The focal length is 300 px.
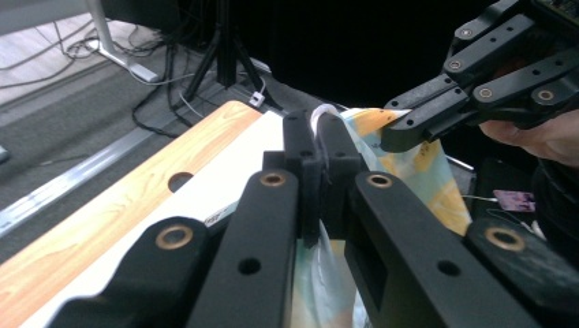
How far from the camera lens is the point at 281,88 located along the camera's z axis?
5.593 feet

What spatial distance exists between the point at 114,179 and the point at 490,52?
1287 mm

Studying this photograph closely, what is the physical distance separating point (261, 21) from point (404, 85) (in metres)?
0.781

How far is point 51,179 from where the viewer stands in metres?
1.105

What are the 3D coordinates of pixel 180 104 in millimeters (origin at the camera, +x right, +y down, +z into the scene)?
(-551, -302, 1502)

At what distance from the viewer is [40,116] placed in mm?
1278

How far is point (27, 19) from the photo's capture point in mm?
1309

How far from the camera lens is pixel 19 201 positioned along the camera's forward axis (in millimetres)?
1031

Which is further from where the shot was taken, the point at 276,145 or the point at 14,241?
the point at 14,241

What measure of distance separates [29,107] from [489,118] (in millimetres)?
1720

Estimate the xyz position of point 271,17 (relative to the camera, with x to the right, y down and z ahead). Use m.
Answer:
(-0.091, -0.727, 1.461)

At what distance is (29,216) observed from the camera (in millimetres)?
1003

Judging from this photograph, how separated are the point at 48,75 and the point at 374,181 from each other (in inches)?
73.77

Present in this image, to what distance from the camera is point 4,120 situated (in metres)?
1.231

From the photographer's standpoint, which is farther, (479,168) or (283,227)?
(479,168)

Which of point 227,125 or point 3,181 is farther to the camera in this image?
point 3,181

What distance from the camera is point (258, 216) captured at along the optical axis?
66 millimetres

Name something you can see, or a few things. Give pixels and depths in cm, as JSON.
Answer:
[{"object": "wooden strip", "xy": [137, 204], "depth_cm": 48.0}]
